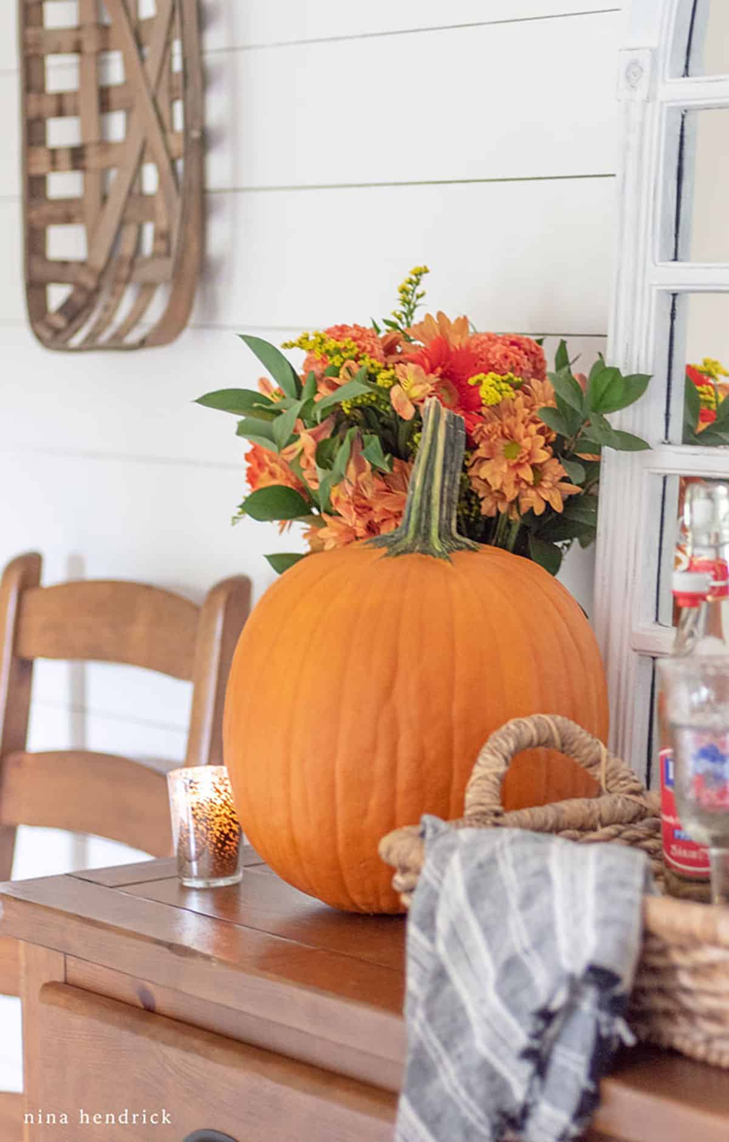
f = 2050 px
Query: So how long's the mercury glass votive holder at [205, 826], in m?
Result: About 0.091 m.
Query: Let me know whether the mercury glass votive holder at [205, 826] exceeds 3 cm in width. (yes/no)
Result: Yes.
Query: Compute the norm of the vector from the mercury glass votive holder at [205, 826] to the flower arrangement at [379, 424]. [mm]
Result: About 321 mm.
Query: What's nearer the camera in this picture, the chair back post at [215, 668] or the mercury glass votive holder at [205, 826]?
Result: The mercury glass votive holder.
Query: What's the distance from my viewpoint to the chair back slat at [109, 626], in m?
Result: About 2.066 m.
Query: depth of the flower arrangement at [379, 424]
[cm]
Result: About 150.3 cm.
